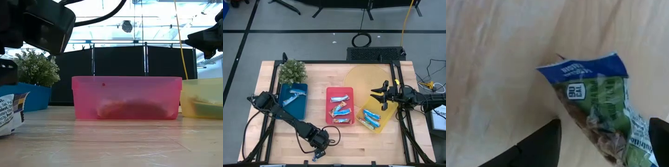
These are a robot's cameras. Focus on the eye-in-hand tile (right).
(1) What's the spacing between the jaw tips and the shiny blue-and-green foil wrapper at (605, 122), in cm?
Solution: 1.2
